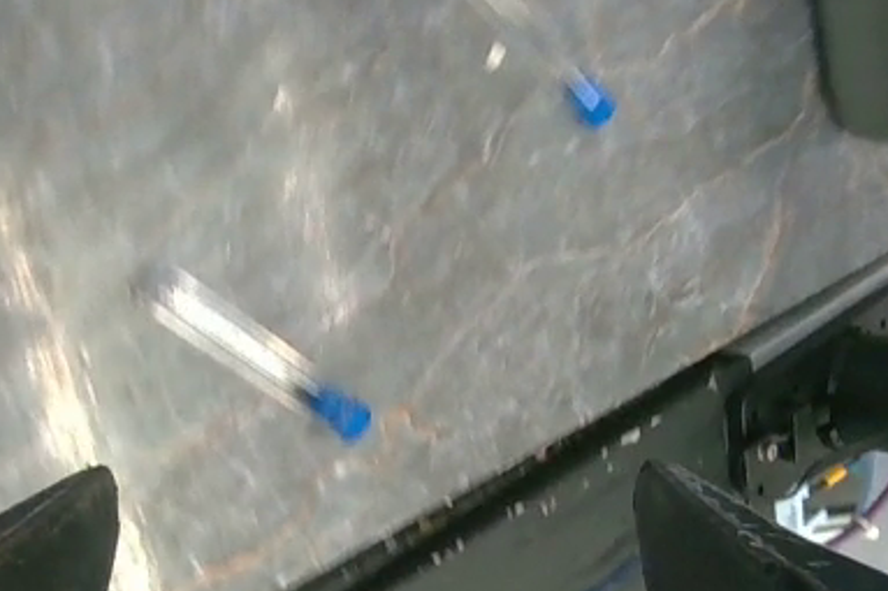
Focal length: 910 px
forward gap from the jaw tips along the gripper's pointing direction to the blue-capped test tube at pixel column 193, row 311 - 99 mm.
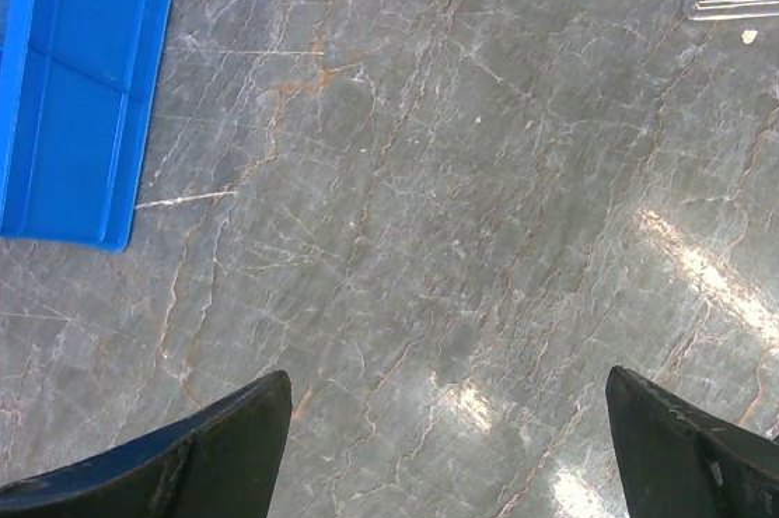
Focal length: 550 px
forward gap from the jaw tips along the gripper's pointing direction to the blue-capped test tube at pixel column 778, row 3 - 200 mm.
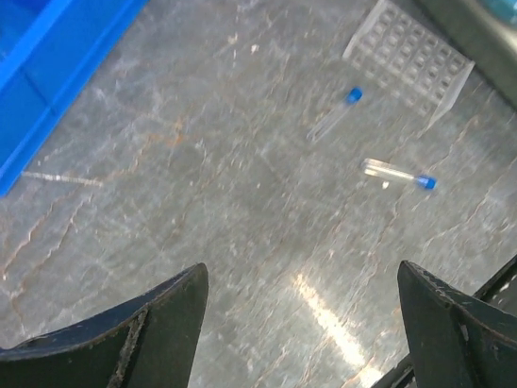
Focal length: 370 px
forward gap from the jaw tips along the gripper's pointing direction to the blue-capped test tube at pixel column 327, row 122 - 256 mm.
